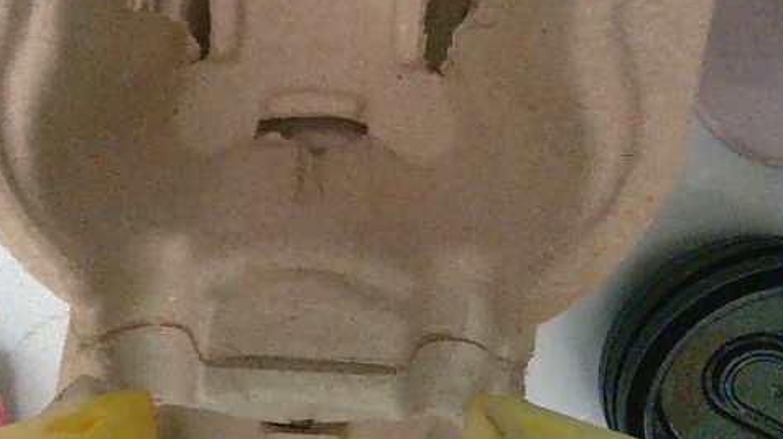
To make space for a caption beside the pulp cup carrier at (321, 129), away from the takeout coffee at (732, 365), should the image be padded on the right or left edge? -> left
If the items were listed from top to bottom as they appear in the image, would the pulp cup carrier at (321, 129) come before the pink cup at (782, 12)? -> no
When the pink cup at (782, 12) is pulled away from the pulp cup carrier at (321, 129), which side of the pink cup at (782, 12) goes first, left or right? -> right
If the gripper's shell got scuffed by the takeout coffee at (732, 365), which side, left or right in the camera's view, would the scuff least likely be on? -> left
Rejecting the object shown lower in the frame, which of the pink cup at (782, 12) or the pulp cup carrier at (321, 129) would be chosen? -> the pink cup
